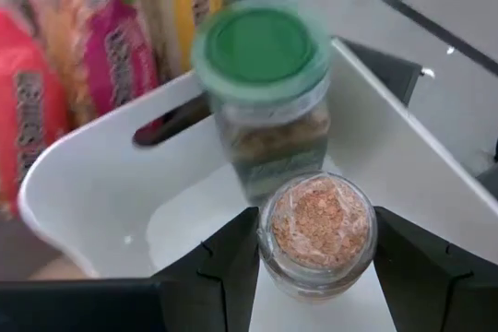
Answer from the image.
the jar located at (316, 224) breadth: 3.8 cm
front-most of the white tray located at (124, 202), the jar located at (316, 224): the jar
